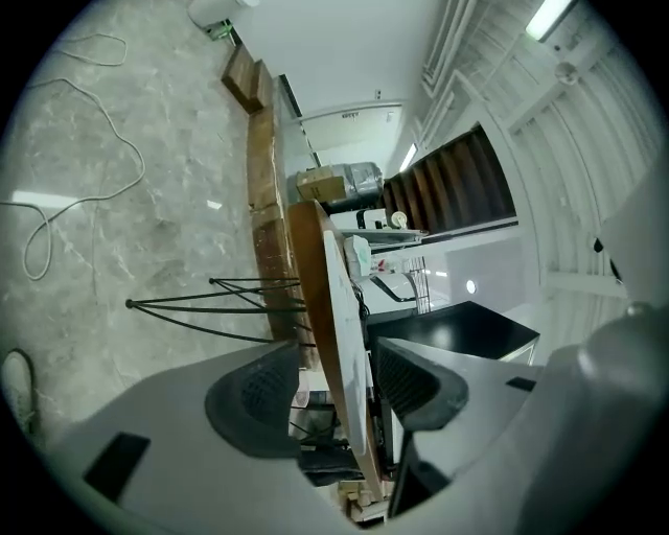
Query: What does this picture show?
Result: It is a sideways wide-angle view of an indoor room, with a gripper's two dark-padded fingers on either side of a table edge.
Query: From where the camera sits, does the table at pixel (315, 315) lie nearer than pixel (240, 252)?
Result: yes
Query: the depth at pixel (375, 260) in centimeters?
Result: The depth is 57.9 cm.
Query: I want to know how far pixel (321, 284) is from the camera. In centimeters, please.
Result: It's 13.1 cm away.
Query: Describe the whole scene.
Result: A fisheye camera looks sideways into a room with a shiny grey marble-look floor and white walls. A wooden-edged tabletop with thin dark metal legs runs between the gripper's dark-padded fingers, and a pale cable lies loosely on the floor. Further back are a cardboard box, a dark brown slatted area and a white ceiling with exposed beams and lights.
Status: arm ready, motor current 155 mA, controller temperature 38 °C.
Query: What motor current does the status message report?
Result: The motor current is 155 mA.
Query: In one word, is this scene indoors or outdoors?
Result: Indoors
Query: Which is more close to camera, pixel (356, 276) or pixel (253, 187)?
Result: Pixel (356, 276), I think.
